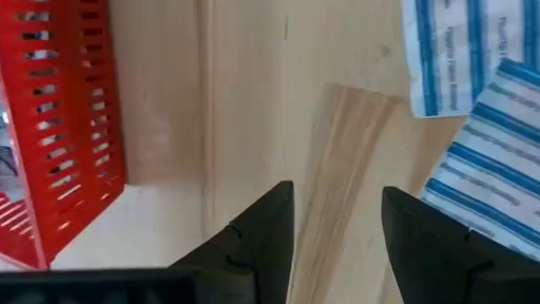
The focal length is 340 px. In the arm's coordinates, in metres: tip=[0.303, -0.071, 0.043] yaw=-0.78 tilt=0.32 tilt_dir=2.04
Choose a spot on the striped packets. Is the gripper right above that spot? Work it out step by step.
Striped packets: pixel (526, 158)
Going straight down, the gripper lands at: (358, 166)
Offset right in the image ≈ 0.059 m
Offset up in the image ≈ 0.010 m
Image right, in the arm's axes = (cos(yaw), sin(yaw)) = (cos(-0.78), sin(-0.78)) = (0.711, -0.703)
Image up, in the arm's axes = (-sin(yaw), cos(yaw)) = (0.703, 0.711)
Move = offset right × image right + offset up × image up = 0.059 × (0.711, -0.703) + 0.010 × (0.703, 0.711) = (0.049, -0.034) m
Target = tip + move = (0.303, -0.071) + (0.049, -0.034) = (0.352, -0.105) m
Distance to move = √(0.049² + (-0.034)²) = 0.060 m
Lined up (within 0.02 m)? 0.060 ≥ 0.02, so no
